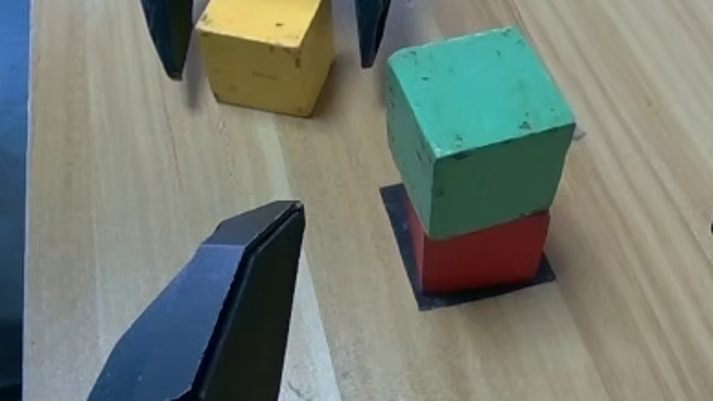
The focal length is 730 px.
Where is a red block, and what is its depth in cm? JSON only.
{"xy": [502, 254], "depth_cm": 22.9}
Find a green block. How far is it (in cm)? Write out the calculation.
Pixel: (478, 113)
Edges: (457, 39), (505, 221)
Apparent span = √((505 - 457)² + (221 - 39)²) = 188 px
Actual span ≈ 5.4 cm
Distance from the camera = focal length · actual span / apparent span = 730 · 5.4 / 188 = 21.0 cm
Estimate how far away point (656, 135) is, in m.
0.29
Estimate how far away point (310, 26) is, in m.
0.26
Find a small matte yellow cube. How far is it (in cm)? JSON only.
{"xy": [264, 30], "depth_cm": 25.5}
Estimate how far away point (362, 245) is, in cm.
25.1
